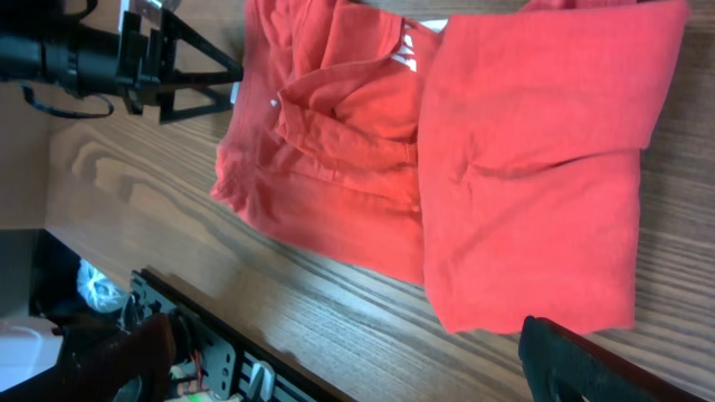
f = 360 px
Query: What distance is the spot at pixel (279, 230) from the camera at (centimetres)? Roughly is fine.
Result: 38cm.
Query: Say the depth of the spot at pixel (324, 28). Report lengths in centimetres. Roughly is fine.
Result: 31cm.
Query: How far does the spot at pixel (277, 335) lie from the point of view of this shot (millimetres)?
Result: 398mm.
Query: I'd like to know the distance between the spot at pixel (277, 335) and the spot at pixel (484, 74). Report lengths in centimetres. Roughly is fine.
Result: 33cm.
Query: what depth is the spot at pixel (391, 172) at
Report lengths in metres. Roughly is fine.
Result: 0.31m.
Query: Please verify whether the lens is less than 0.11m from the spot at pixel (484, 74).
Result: No.
